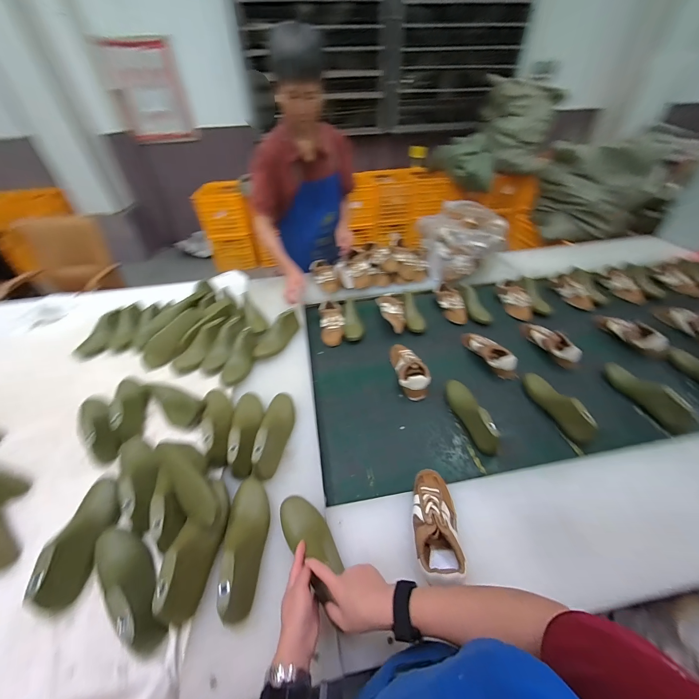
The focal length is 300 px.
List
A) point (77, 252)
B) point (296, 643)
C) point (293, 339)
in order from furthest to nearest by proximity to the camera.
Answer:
point (77, 252)
point (293, 339)
point (296, 643)

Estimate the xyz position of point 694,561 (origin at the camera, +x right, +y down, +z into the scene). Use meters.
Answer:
(0.810, 0.498, 0.699)

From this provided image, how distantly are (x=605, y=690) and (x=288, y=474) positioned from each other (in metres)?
0.557

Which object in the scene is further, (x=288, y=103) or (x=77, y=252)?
(x=77, y=252)

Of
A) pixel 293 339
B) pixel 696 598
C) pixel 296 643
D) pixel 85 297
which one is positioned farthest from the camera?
pixel 85 297

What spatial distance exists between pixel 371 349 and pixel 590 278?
114.7cm

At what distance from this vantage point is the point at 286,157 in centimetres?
110.6

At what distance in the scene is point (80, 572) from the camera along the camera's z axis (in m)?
0.543

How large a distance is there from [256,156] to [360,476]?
1.154 m

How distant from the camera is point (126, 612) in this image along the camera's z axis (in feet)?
1.496

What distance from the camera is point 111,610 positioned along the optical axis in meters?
0.453

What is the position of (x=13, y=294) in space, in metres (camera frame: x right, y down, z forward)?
(-2.221, -0.365, 1.966)

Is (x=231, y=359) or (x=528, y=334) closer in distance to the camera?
(x=231, y=359)

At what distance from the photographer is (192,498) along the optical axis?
22.18 inches

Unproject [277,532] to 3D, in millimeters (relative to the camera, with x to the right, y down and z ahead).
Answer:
(-141, 359, 585)

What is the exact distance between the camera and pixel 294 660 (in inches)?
15.00

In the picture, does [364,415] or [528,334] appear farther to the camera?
[528,334]

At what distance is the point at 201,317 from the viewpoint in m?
1.045

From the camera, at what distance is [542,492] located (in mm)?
737

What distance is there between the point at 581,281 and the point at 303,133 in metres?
1.361

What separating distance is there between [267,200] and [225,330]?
0.580 m

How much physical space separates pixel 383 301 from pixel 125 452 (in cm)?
94.6

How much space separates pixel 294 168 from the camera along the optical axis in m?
1.139
